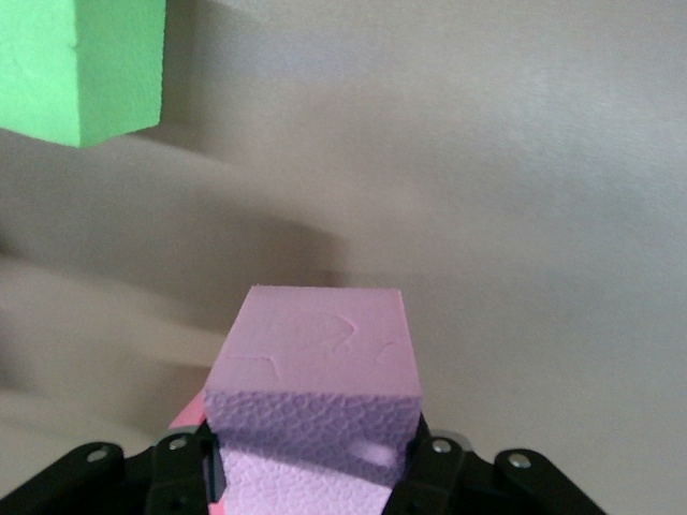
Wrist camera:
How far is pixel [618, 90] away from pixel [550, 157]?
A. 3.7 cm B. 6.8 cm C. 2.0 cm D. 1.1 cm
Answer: A
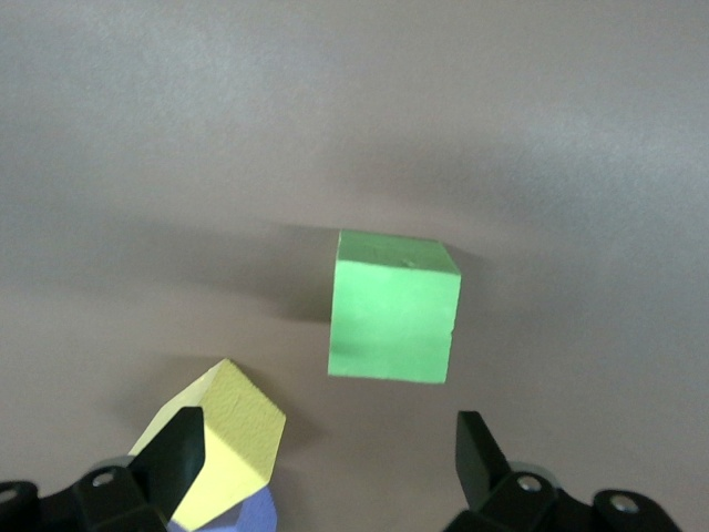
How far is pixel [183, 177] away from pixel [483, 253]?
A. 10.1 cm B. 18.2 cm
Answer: B
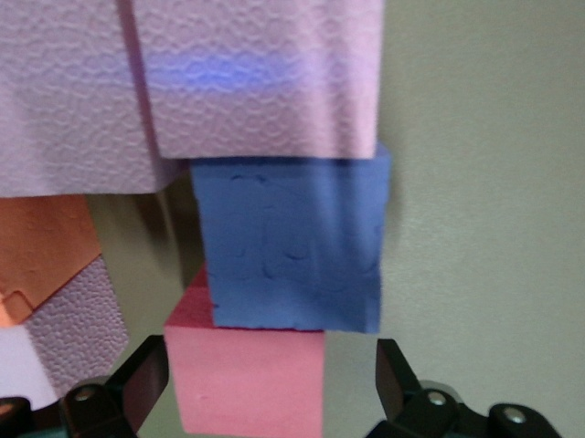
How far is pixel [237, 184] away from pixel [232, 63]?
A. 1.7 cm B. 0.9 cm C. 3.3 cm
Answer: C
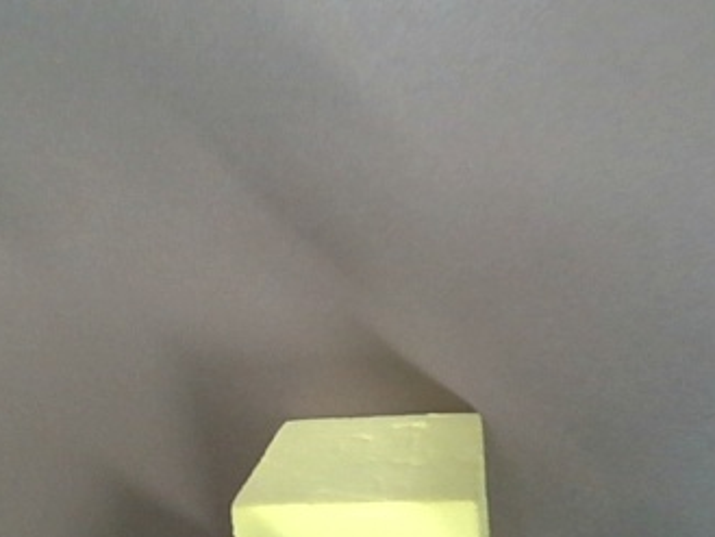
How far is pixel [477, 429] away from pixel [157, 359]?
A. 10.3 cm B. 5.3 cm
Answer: A
